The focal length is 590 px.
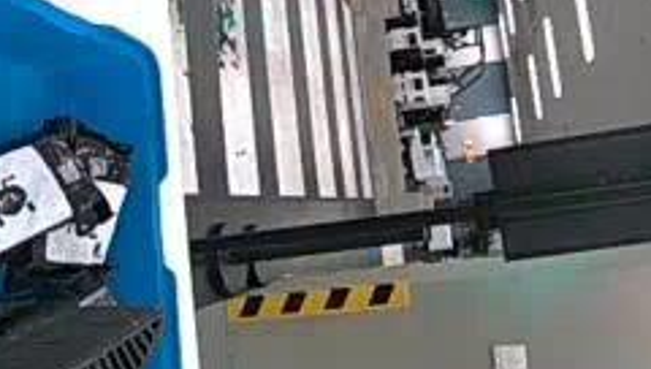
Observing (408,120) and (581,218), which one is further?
(408,120)

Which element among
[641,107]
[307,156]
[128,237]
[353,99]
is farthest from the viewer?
[353,99]

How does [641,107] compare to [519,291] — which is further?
[641,107]

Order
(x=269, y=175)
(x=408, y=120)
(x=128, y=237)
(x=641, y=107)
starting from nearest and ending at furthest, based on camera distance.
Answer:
1. (x=128, y=237)
2. (x=269, y=175)
3. (x=641, y=107)
4. (x=408, y=120)

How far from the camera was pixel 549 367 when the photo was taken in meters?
2.298

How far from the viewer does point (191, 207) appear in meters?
2.433

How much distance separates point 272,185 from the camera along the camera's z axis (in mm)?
3427

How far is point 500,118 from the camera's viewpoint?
25.957 ft

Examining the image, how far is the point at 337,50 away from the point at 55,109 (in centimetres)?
534.3

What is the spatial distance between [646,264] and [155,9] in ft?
7.127

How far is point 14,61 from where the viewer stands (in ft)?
1.573

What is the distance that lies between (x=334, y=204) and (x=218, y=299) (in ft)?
7.940

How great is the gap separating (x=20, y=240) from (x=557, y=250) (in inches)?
63.42

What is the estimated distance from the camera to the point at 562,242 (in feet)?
5.630

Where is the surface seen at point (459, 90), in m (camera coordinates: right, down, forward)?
(1.870, -1.303, 7.991)

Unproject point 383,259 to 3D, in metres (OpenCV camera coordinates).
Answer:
(0.698, 0.865, 6.971)

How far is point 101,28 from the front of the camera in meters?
0.483

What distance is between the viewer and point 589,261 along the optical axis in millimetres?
2324

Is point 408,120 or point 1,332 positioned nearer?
point 1,332

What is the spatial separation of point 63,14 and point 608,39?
6032 millimetres

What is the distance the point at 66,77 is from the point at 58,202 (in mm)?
150

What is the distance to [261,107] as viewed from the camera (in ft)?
11.117

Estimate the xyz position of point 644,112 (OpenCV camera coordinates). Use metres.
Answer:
(2.756, -0.617, 4.827)
